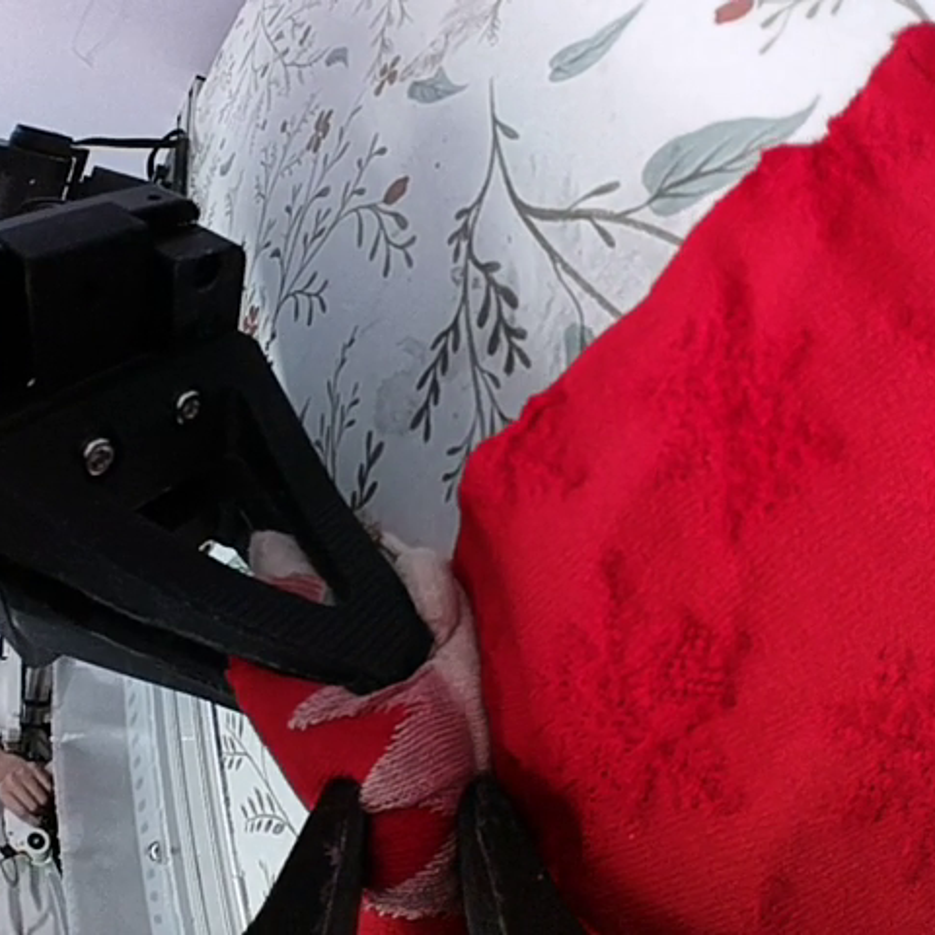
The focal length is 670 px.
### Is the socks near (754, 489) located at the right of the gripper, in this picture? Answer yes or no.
yes

